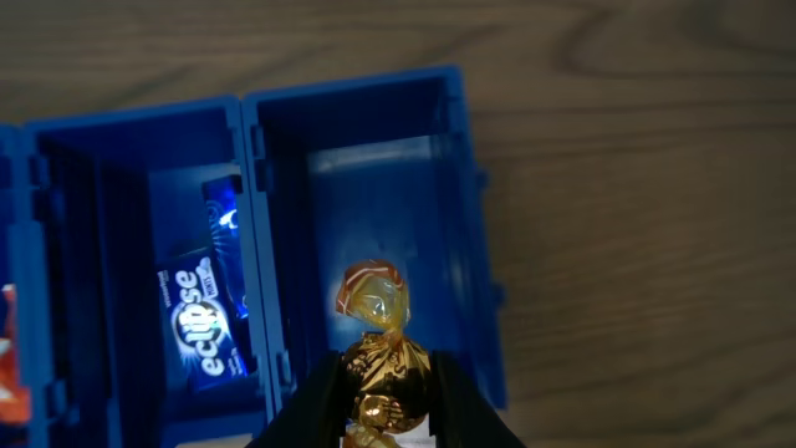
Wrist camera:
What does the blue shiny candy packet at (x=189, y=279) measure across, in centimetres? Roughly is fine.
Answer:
4 centimetres, roughly.
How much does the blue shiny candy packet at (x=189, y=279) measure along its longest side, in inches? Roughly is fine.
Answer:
Somewhere around 3 inches.
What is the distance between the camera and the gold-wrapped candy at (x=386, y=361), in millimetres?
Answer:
Approximately 84 millimetres.
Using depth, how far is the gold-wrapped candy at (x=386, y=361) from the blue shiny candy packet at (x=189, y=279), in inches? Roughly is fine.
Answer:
Roughly 7 inches.
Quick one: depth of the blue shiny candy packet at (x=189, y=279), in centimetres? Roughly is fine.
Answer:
Roughly 23 centimetres.
